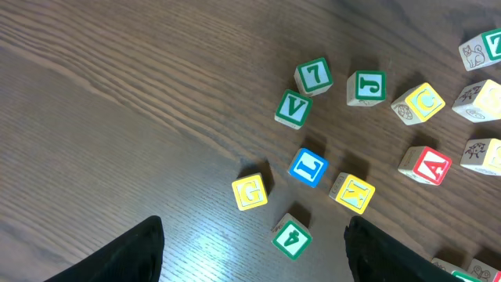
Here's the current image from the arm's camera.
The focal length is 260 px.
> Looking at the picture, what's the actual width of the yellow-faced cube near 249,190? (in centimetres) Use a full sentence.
The real width of the yellow-faced cube near 249,190 is roughly 3.1 centimetres.
